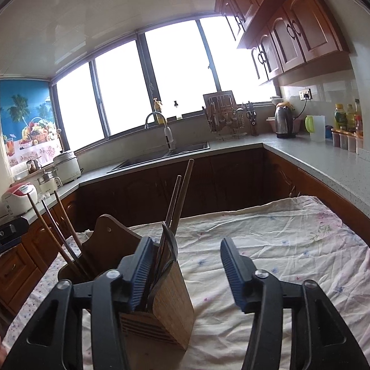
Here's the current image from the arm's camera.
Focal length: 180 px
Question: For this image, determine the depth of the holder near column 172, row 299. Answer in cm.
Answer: 14.7 cm.

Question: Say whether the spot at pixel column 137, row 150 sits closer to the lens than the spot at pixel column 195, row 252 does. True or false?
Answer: False.

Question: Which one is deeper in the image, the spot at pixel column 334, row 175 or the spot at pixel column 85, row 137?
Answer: The spot at pixel column 85, row 137.

